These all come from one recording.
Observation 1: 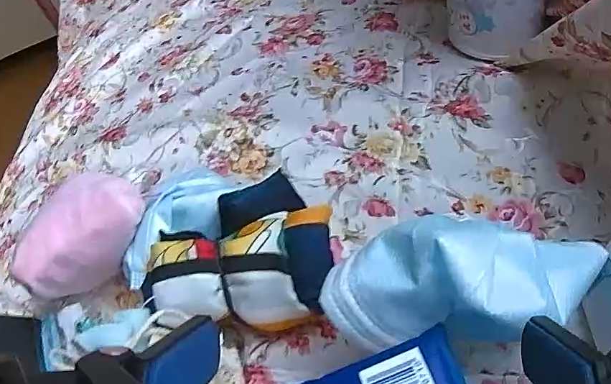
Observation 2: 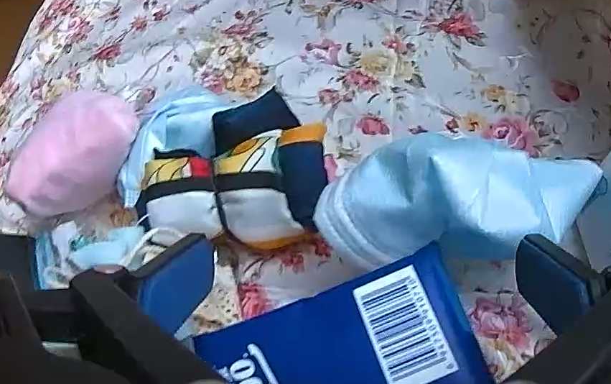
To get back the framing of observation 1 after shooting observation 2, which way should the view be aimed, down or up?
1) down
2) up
2)

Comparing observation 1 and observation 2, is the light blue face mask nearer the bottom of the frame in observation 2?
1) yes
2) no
2)

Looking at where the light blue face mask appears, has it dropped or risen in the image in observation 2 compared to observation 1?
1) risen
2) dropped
1)

